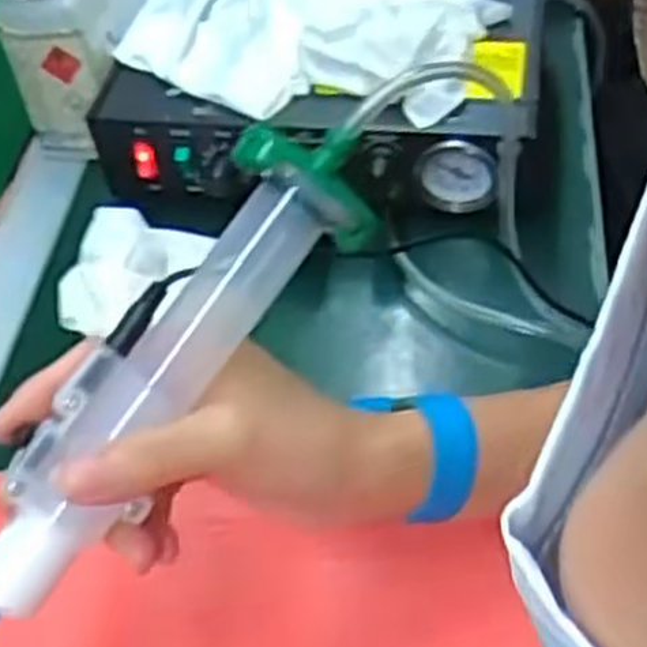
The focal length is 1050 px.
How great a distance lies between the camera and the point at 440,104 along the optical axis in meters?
0.540

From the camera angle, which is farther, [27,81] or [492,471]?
[27,81]

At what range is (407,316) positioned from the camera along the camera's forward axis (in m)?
0.515

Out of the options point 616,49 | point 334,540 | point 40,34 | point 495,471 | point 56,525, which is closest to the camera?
point 56,525

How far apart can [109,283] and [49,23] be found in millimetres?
159

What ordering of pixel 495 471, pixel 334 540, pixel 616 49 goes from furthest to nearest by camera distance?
pixel 616 49
pixel 334 540
pixel 495 471

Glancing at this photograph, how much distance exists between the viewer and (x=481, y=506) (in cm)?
38.5

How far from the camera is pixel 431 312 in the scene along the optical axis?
1.681ft

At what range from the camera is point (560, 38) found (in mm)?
666

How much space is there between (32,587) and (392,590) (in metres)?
0.149

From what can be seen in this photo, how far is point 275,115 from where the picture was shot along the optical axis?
549mm

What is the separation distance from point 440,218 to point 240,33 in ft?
0.522

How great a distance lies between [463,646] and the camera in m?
0.391

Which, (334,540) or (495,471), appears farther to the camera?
(334,540)

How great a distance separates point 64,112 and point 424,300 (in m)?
0.241

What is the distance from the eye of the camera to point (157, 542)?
1.129ft

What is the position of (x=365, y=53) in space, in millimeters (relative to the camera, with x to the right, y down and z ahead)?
(22, -138, 536)

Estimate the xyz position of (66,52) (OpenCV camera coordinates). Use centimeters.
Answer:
(-13.8, -14.6, 57.1)

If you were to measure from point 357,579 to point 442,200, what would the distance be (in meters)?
0.221

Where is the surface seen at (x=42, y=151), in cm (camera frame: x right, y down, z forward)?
(-16.7, -10.3, 63.5)

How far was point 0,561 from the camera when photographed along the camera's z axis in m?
0.326

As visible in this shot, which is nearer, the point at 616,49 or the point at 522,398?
the point at 522,398

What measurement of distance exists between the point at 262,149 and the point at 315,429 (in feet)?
0.297
